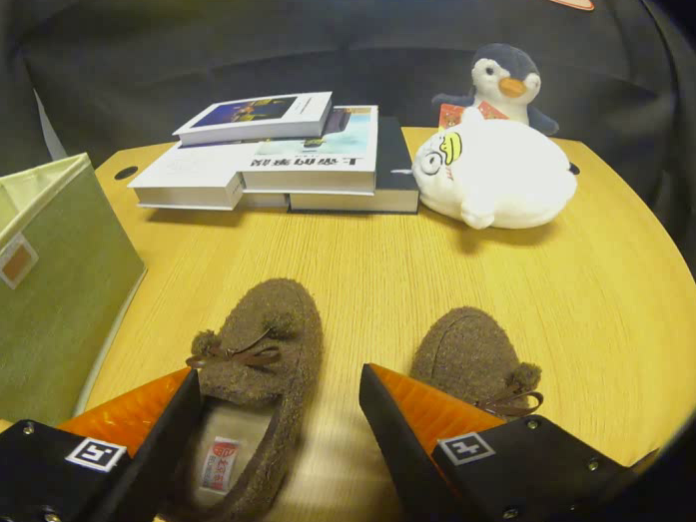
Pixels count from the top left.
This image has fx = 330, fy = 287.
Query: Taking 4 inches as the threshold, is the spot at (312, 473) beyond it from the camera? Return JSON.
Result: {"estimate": true}
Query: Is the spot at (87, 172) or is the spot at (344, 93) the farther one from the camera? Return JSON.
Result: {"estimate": "spot at (344, 93)"}
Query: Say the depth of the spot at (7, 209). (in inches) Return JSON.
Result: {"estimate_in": 9.2}
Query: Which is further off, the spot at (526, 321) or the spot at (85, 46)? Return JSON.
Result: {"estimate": "spot at (85, 46)"}
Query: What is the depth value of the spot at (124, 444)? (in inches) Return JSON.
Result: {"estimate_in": 2.6}
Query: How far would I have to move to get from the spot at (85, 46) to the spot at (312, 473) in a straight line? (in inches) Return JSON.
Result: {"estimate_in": 41.7}
